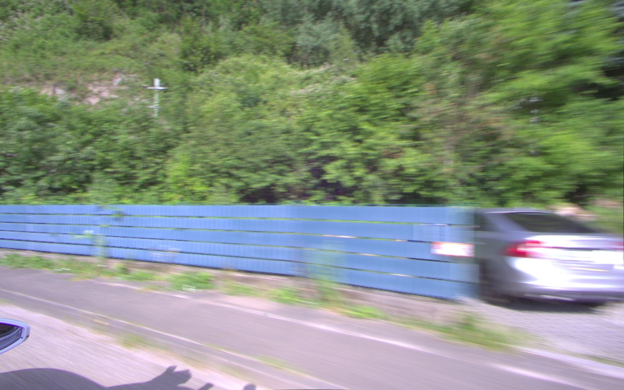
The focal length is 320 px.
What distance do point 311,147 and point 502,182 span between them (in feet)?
21.0

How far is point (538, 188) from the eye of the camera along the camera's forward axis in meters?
9.57

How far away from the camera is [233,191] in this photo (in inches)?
477

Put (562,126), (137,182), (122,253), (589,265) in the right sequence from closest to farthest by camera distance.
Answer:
(589,265), (122,253), (562,126), (137,182)

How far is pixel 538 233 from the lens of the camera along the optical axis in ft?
14.4

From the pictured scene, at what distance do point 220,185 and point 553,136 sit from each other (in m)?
11.1

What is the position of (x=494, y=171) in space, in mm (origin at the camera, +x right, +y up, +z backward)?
(5931, 915, -10405)

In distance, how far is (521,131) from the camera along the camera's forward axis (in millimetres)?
9925

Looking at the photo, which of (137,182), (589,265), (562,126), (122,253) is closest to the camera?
(589,265)

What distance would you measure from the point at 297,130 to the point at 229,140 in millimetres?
2629

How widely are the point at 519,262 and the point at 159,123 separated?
1204cm

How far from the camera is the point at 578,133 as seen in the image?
9.66 m

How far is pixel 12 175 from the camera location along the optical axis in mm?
12737

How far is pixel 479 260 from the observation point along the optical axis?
5.09 metres

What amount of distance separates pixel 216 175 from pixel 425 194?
7.92 metres

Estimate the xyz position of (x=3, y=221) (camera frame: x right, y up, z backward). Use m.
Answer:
(-8.46, -0.54, -8.74)

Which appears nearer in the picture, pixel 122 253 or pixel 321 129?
pixel 122 253

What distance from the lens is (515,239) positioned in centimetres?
435

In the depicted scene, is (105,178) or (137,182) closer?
(105,178)

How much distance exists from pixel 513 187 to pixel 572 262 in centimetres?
686

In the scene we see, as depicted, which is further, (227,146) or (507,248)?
(227,146)

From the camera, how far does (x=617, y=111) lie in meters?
9.40

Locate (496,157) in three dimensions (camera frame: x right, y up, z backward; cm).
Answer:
(565, 129, -978)
